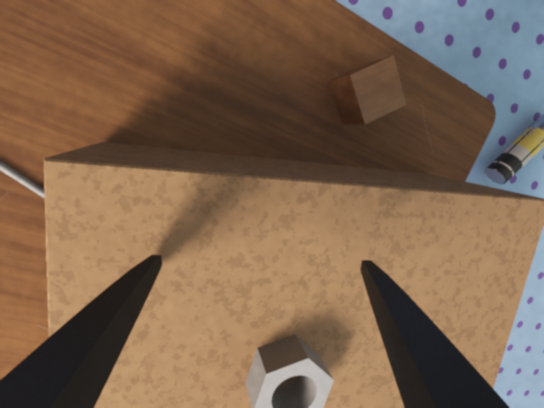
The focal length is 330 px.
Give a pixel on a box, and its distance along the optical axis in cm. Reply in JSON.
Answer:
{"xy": [277, 265], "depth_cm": 14.3}

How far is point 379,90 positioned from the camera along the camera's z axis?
0.658 ft

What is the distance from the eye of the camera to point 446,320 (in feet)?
0.581

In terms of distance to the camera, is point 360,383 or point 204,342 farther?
point 360,383

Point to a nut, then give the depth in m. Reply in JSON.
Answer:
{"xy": [282, 366], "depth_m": 0.136}

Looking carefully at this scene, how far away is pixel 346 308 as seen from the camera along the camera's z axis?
158 mm

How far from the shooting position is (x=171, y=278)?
0.432 feet

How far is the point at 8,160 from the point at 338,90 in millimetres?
200

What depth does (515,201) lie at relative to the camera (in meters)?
0.170

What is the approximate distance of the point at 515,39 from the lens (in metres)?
0.254

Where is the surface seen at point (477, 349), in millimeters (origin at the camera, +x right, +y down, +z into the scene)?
(118, 84, 189)

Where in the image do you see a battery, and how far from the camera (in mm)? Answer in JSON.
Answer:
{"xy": [518, 153], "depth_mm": 261}

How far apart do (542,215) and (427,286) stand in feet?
0.250

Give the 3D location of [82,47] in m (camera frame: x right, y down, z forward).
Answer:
(-0.105, -0.086, 0.182)

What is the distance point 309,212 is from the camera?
0.141 m

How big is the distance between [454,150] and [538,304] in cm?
20.5

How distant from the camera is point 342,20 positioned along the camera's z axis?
215 millimetres

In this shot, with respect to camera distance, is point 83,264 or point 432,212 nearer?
point 83,264

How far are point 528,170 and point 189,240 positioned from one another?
305mm

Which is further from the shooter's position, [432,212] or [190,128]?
[190,128]
